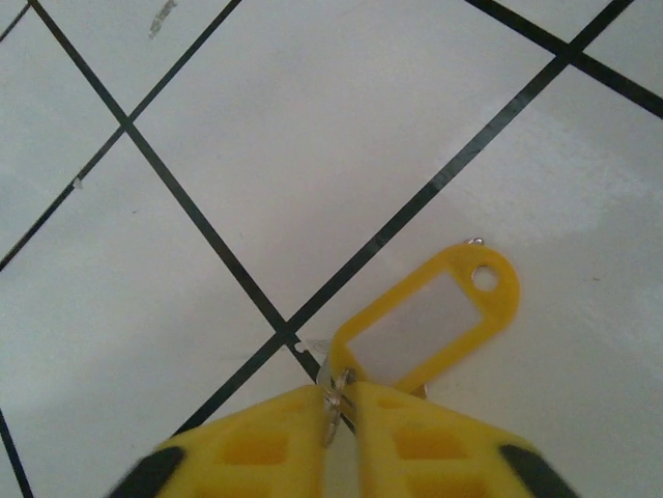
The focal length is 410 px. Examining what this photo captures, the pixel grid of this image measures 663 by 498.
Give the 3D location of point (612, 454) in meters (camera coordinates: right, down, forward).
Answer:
(0.056, 0.040, 0.081)

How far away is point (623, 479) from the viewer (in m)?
0.080

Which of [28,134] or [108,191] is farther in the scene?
[28,134]

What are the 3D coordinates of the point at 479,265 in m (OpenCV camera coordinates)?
(0.035, 0.003, 0.097)

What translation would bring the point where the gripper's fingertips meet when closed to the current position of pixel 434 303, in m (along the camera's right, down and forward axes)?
(0.023, -0.022, 0.005)

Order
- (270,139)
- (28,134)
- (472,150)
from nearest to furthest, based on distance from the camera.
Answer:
(472,150)
(270,139)
(28,134)

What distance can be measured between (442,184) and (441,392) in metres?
0.051

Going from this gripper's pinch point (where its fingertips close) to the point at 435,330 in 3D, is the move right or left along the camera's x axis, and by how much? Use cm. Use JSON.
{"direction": "right", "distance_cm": 2.3}

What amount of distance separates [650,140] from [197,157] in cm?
12.3

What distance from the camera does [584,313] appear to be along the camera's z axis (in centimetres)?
8.8

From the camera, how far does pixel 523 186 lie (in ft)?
0.320

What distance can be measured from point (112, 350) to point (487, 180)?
0.123 meters

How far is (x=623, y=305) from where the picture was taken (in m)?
0.086

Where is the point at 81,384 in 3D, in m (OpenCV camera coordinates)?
(-0.081, 0.042, 0.131)

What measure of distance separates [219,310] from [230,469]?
65 millimetres

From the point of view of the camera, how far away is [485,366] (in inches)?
3.63

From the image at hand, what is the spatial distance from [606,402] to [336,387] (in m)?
0.058

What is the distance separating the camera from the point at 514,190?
9.8cm

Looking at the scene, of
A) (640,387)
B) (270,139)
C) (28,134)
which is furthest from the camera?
(28,134)

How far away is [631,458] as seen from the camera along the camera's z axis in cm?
8.0

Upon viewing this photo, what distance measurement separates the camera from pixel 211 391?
115 millimetres

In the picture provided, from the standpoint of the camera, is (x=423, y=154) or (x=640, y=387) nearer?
(x=640, y=387)

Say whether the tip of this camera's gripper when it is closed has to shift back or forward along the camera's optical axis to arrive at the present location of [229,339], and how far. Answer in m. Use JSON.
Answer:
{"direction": "forward", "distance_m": 0.023}

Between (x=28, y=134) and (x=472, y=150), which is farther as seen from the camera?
(x=28, y=134)

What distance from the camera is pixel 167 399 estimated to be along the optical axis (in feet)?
0.391

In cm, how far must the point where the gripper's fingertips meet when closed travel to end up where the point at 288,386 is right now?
2.0

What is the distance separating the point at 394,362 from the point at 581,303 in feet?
0.143
